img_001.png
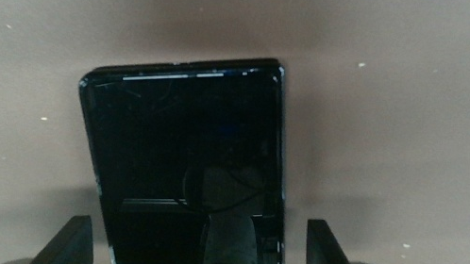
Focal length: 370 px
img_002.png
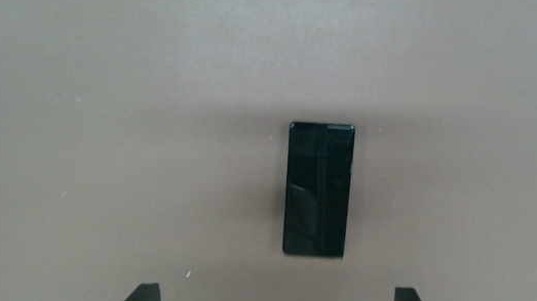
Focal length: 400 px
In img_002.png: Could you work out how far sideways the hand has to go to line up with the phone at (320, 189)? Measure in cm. 2.7 to the right
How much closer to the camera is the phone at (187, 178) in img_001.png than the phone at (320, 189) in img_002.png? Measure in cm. 31.7
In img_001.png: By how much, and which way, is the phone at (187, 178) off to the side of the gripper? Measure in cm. 0.4 to the left
